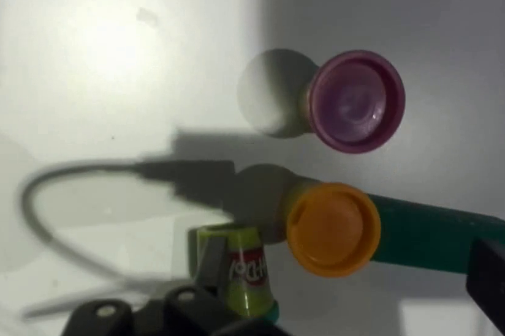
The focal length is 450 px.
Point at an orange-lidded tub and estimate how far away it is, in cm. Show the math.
Position in the image: (333, 231)
Edge pixels: (285, 230), (381, 230)
Size in pixels = 381 - 285 = 96 px
Physical size ≈ 5.2 cm
Distance from the camera = focal length · physical size / size in pixels = 450 · 5.2 / 96 = 24.4 cm
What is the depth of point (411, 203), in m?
0.295
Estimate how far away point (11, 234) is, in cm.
26.4
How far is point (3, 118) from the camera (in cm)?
25.0
